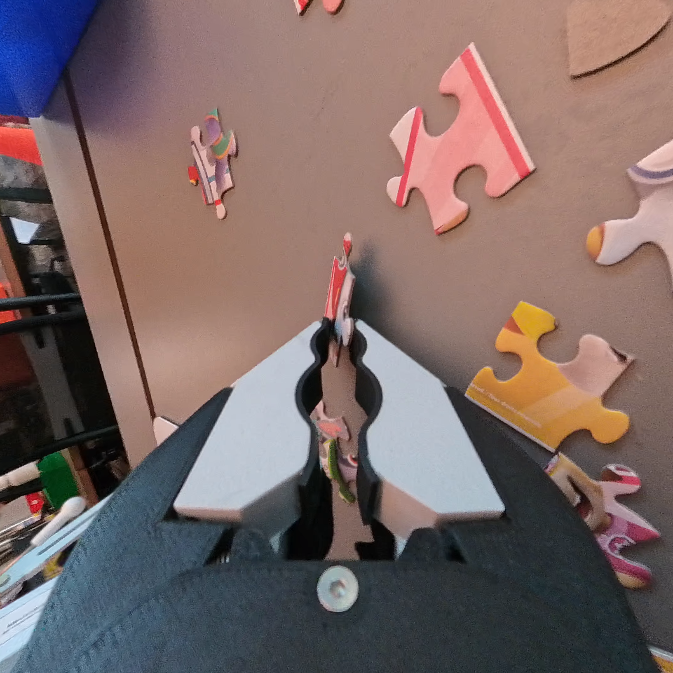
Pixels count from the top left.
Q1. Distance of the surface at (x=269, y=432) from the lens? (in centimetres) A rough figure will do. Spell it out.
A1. eight centimetres

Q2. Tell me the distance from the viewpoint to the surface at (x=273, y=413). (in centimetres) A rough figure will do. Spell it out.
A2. eight centimetres

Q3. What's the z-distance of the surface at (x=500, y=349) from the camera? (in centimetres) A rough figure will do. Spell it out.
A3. eleven centimetres

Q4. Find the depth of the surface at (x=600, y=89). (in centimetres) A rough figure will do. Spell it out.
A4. nine centimetres

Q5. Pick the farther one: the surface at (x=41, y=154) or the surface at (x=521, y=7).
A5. the surface at (x=41, y=154)

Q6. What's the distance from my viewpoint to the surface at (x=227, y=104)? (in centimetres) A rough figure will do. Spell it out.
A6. eighteen centimetres

